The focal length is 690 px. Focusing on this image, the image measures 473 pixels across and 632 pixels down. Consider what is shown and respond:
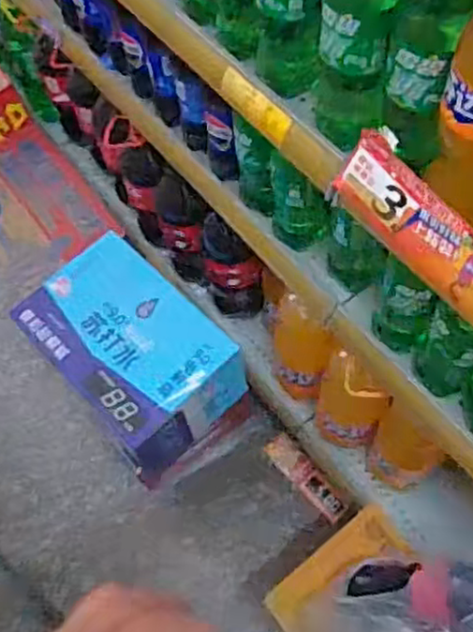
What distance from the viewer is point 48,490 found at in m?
1.36

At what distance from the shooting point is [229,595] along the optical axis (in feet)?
4.09

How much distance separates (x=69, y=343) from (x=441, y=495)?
0.65 m

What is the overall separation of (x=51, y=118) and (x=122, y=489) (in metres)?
0.77

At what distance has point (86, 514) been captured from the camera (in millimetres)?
1320

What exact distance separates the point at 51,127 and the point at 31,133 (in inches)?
1.71

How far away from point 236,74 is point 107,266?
1.876 feet

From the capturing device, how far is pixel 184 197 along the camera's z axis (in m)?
1.12

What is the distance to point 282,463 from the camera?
134.4 centimetres

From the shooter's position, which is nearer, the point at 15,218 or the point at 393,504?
the point at 393,504

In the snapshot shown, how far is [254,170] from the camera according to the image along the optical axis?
0.83m

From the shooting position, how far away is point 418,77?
48.5cm

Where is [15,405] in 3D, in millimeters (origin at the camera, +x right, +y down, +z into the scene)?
(-443, 178, 1425)

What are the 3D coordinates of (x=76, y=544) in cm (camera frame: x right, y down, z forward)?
(-29.0, 41.2, 130.1)

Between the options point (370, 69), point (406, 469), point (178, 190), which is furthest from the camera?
point (178, 190)

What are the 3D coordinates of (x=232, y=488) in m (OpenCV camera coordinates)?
(-0.006, 0.326, 1.344)

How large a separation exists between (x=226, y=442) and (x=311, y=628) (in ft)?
1.73

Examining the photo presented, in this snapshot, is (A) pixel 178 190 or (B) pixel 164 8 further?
(A) pixel 178 190

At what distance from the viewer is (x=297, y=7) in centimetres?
55.3

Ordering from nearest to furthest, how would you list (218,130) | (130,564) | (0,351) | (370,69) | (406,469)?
(370,69), (218,130), (406,469), (130,564), (0,351)

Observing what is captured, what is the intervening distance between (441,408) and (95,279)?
2.007ft

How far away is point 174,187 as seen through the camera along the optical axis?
114.3 cm

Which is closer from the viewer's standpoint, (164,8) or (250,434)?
(164,8)
